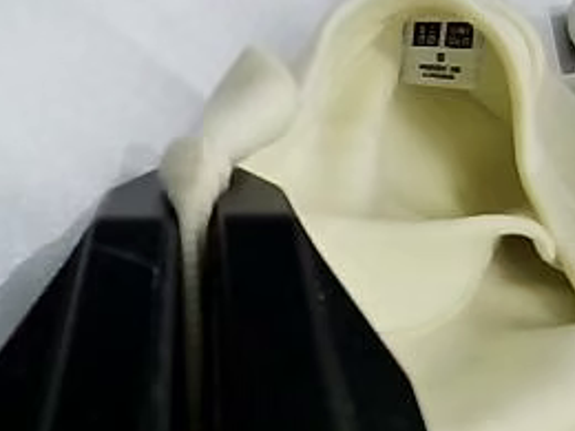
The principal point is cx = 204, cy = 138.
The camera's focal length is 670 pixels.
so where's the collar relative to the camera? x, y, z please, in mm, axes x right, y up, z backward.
(32, 9, -126)
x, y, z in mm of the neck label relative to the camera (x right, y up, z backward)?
(46, 17, -127)
